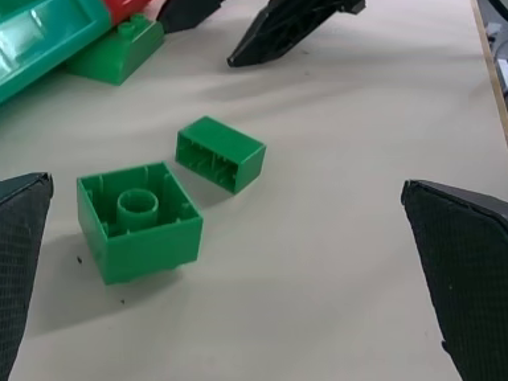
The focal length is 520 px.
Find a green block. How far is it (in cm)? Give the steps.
Pixel: (138, 218)
Opposite edges: (126, 169), (155, 271)
Span in the image = sqrt((155 - 126)**2 + (271 - 169)**2) = 106 px
Physical span ~ 3.6 cm
Depth = focal length * physical span / span in the image = 520 * 3.6 / 106 = 17.7 cm
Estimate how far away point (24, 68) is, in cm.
21.5
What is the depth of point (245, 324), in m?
0.161
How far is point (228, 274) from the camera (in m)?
0.177
